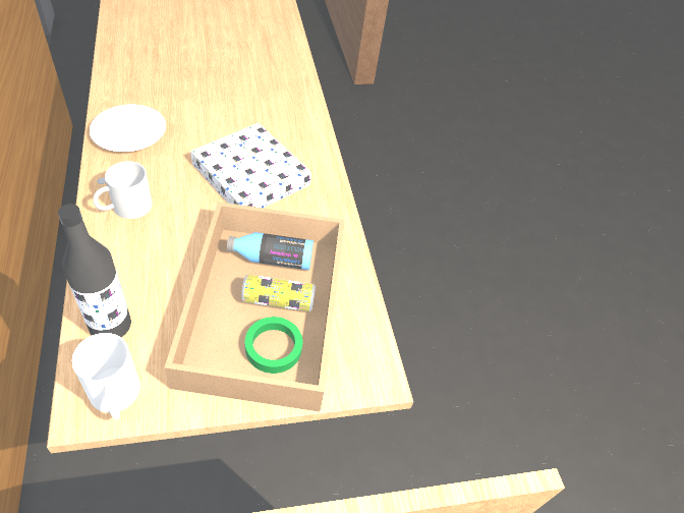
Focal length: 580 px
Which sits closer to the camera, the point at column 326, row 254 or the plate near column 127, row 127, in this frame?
The point at column 326, row 254
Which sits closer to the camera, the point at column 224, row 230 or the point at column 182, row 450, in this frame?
The point at column 224, row 230
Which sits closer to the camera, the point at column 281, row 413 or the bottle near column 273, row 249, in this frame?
The point at column 281, row 413
